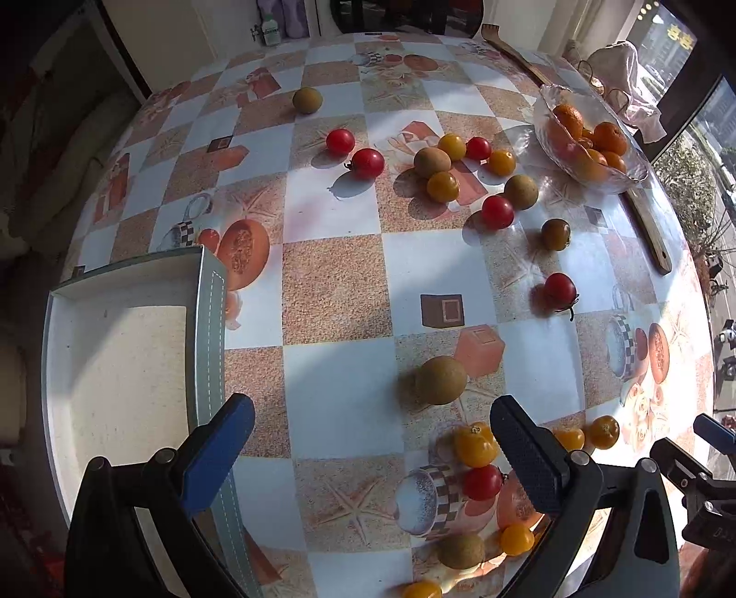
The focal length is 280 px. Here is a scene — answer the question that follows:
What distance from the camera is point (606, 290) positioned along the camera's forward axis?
16.2 cm

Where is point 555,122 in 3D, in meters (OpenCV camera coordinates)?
(0.146, -0.152, 0.150)

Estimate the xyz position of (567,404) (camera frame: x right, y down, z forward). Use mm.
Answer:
(127, 58, 144)

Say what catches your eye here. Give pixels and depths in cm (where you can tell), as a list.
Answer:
- brown round fruit (441, 380): 13.3 cm
- white tray (120, 363)
- stemmed red tomato (559, 289): 14.7 cm
- checkered tablecloth (335, 285): 16.7 cm
- yellow tomato (476, 444): 12.7 cm

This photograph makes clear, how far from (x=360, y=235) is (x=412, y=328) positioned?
66mm

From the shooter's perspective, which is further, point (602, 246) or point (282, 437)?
point (602, 246)

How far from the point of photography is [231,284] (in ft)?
0.556

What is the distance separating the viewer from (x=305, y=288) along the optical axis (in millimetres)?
166

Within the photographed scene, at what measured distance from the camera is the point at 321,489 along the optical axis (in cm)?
13.8

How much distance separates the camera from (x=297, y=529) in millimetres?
130

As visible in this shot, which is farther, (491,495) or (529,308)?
(529,308)

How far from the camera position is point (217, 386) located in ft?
0.436

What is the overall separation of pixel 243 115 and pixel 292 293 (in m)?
0.213

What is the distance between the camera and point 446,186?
0.541 ft

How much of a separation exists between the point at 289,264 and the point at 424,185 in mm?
109

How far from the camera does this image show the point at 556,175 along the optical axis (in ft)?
0.621

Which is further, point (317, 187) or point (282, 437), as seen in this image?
point (317, 187)

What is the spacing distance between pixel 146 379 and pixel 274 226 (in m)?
0.143
